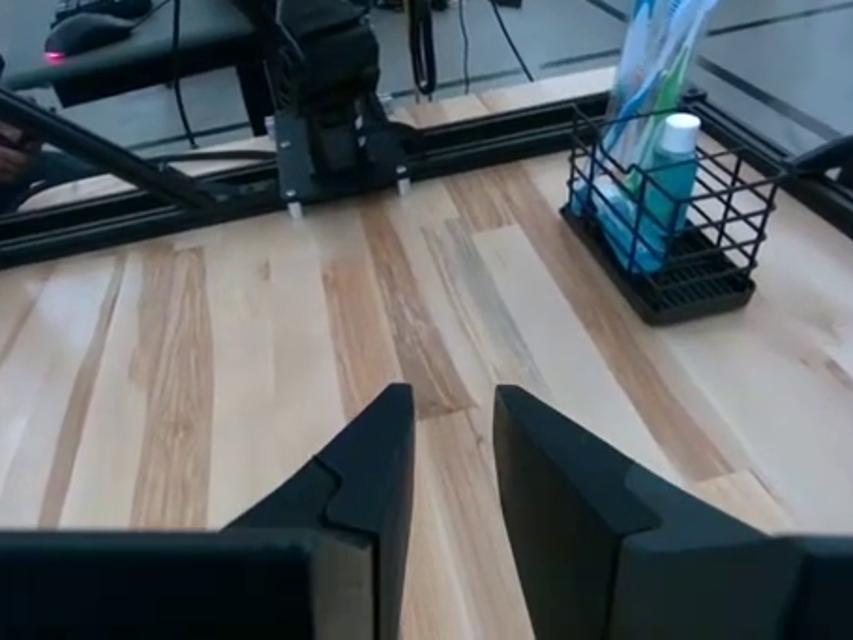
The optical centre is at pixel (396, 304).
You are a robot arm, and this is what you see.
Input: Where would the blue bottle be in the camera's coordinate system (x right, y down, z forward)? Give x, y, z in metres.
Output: (0.194, -0.095, 0.424)
